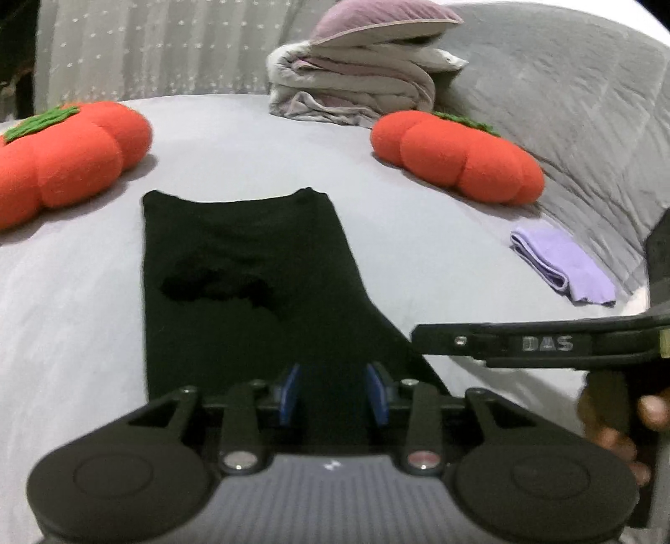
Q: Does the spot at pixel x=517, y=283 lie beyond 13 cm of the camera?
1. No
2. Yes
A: 2
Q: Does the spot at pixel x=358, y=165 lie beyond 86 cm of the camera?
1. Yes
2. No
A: 2
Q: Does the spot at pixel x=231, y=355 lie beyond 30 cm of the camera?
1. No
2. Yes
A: 1
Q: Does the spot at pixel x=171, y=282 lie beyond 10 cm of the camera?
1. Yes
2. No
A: 1
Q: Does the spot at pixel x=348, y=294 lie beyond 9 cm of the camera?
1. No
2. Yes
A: 2
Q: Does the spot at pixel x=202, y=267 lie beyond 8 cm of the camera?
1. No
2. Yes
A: 2
